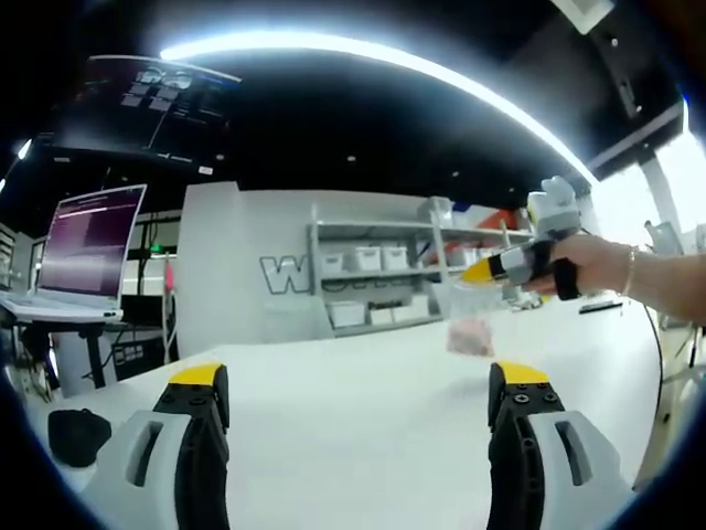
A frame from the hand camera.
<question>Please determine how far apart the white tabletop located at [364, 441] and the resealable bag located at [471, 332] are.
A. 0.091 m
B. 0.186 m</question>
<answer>B</answer>
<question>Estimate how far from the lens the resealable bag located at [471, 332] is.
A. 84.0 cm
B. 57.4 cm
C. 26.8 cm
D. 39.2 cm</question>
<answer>C</answer>
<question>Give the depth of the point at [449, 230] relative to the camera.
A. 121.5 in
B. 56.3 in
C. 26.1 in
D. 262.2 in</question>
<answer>A</answer>
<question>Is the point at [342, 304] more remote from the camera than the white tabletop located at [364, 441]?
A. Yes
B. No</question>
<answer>A</answer>
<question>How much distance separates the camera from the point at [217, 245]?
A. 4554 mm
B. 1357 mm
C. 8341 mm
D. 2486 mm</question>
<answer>D</answer>
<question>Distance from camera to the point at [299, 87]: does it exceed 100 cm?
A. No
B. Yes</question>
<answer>B</answer>
